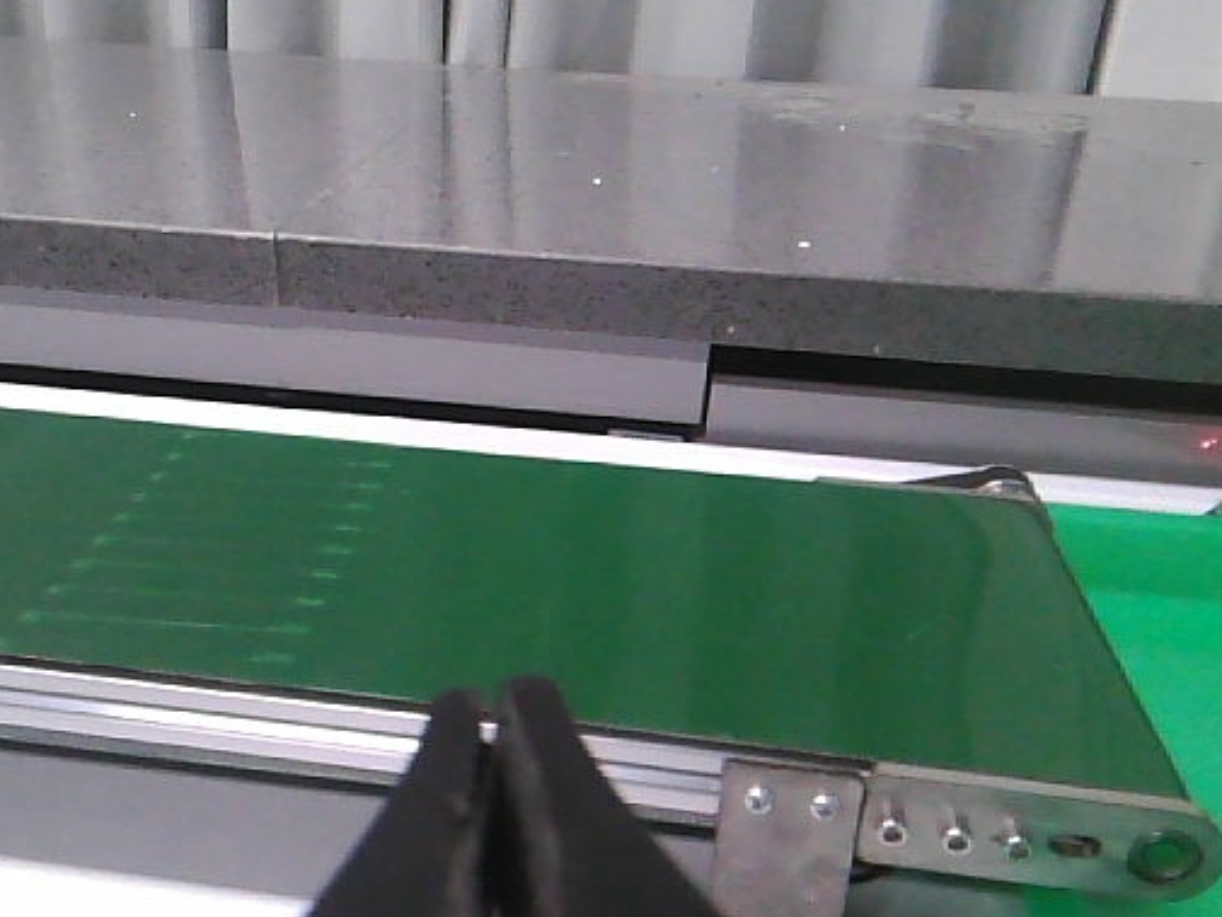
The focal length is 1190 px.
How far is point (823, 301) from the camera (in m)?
0.563
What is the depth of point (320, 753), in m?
0.313
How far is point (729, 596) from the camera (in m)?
0.356
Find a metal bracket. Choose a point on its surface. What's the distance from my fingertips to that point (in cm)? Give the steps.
Where the fingertips would meet: pixel (514, 777), depth ≈ 11.7 cm
Metal bracket: pixel (790, 816), depth ≈ 29.5 cm
Ahead = object depth - fingertip depth = 29.5 - 11.7 = 17.8 cm
Right of the fingertips ≈ 7.2 cm
Down from the fingertips ≈ 5.8 cm
Total distance = √(ahead² + right² + down²) = √(17.8² + 7.2² + 5.8²) = 20.1 cm
